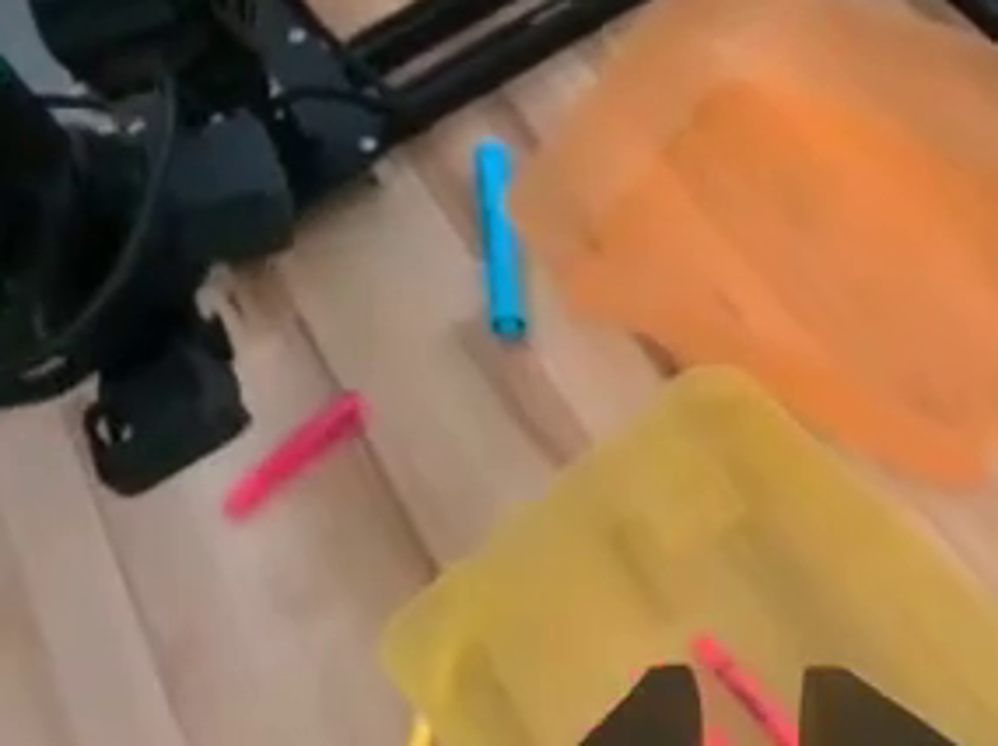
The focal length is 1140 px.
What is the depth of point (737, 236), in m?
0.577
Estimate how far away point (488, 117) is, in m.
0.643
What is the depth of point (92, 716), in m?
0.528
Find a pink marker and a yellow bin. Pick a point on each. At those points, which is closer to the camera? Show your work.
Pink marker: pixel (334, 425), depth ≈ 56.8 cm
Yellow bin: pixel (709, 530), depth ≈ 51.2 cm
Depths: 51.2 < 56.8
Closer: yellow bin
